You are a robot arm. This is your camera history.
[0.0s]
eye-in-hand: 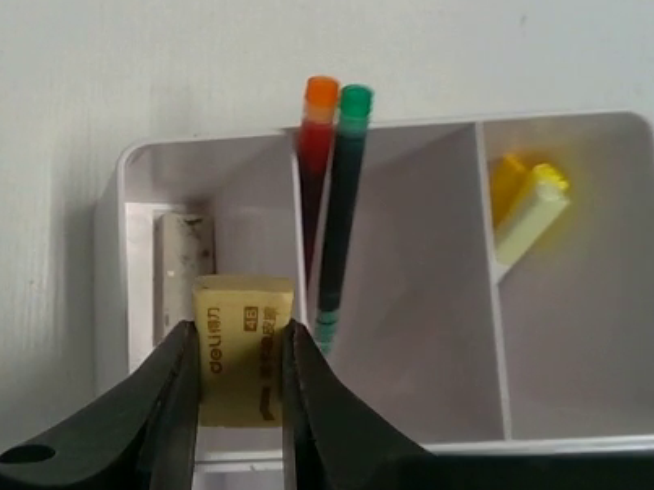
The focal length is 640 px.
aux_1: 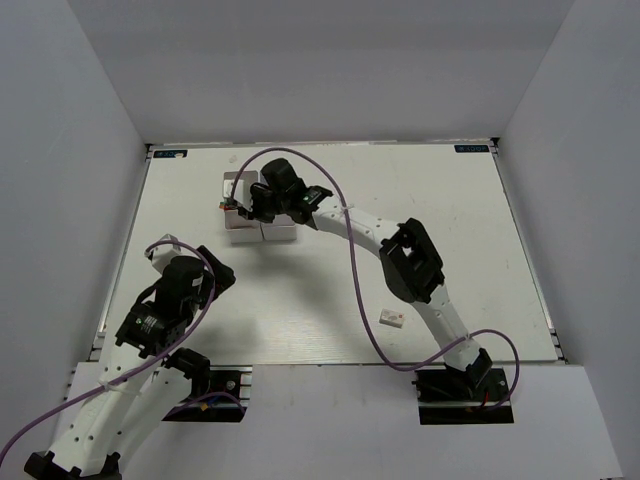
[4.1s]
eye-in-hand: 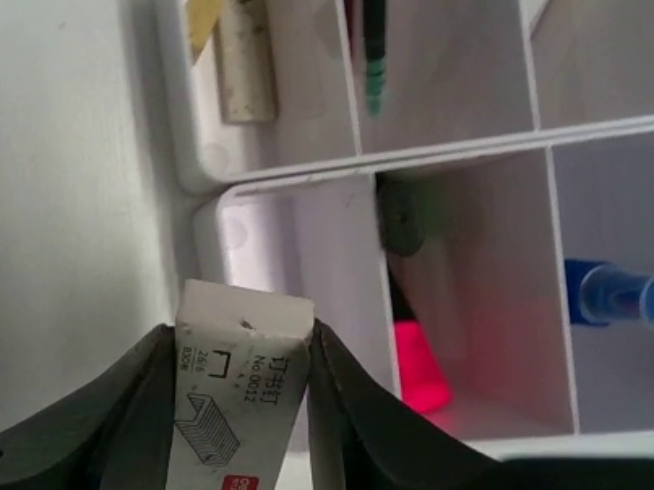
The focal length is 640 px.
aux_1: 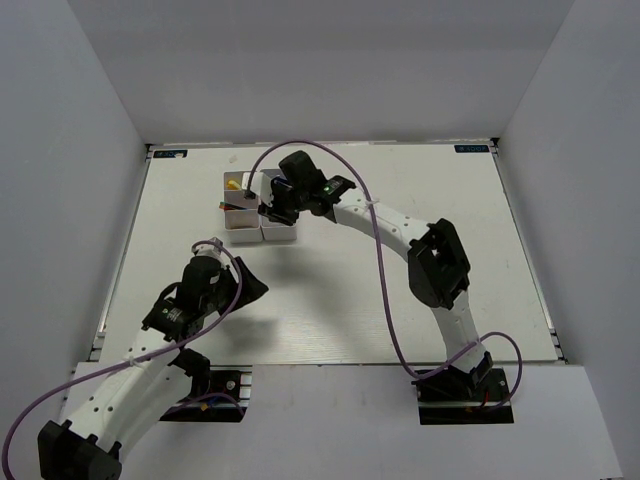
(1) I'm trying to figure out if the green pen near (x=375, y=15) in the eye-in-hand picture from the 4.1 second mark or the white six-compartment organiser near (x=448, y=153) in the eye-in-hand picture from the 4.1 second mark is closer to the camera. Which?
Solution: The white six-compartment organiser.
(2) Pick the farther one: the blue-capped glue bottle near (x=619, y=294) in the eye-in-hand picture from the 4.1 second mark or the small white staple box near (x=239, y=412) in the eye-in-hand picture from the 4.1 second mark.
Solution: The blue-capped glue bottle.
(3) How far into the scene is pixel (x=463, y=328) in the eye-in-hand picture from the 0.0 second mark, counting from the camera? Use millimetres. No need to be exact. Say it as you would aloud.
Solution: One hundred ninety-six millimetres.
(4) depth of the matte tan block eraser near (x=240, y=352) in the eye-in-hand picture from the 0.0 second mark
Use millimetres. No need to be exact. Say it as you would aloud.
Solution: One hundred forty-one millimetres.
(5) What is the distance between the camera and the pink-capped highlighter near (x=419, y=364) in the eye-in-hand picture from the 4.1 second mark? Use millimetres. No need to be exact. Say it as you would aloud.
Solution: Two hundred forty millimetres.
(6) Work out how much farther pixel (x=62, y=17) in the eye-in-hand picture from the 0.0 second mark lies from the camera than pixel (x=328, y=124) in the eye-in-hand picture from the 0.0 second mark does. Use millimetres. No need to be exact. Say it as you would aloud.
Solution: Seventy-one millimetres.
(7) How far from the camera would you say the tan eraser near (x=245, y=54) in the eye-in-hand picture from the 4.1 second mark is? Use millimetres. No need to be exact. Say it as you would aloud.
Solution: Two hundred seventy-six millimetres.
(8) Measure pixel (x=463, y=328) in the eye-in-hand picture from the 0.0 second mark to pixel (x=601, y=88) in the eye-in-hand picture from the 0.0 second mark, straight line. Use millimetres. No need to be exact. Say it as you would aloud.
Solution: Two hundred sixty-four millimetres.
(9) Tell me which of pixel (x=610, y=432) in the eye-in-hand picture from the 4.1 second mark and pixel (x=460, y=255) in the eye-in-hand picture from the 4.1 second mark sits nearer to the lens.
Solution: Pixel (x=610, y=432) in the eye-in-hand picture from the 4.1 second mark.
